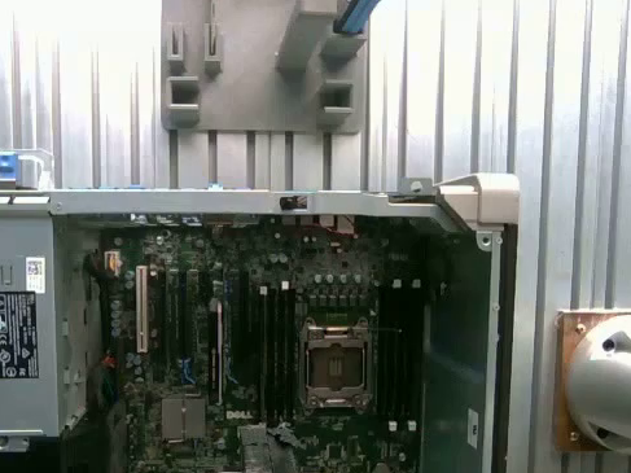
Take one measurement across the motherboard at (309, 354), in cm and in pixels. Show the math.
Physical size ≈ 18.9 cm
Edges: (103, 347), (422, 359)
Apparent size = sqrt((422 - 103)^2 + (359 - 347)^2) = 319 px
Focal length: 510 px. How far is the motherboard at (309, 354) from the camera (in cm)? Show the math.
Depth = focal length * physical size / apparent size = 510 * 18.9 / 319 = 30.2 cm
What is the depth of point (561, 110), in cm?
30.9
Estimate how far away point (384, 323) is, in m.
0.305
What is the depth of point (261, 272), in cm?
29.6
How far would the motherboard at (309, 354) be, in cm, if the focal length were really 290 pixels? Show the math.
Depth = focal length * physical size / apparent size = 290 * 18.9 / 319 = 17.2 cm
